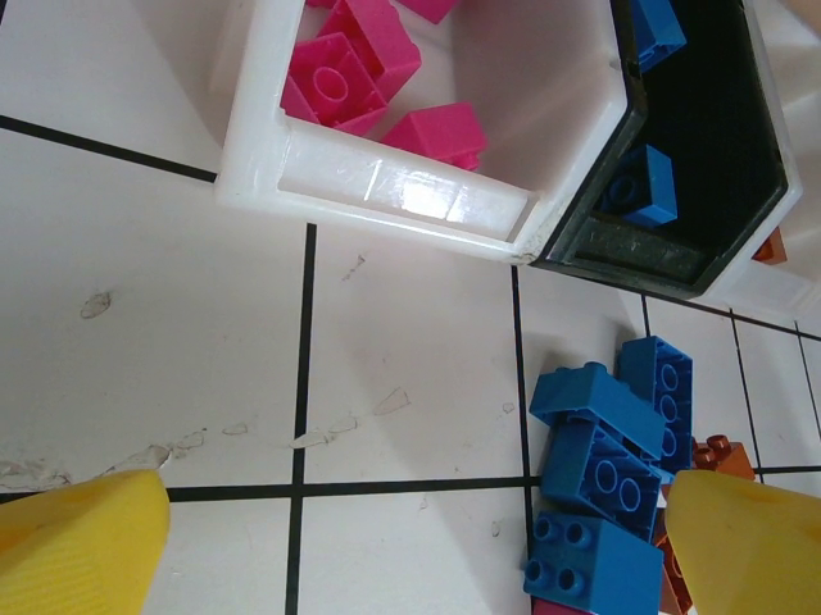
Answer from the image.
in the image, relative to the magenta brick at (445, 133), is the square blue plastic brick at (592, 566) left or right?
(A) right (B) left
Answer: A
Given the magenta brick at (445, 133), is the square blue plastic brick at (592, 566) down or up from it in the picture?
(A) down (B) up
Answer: A
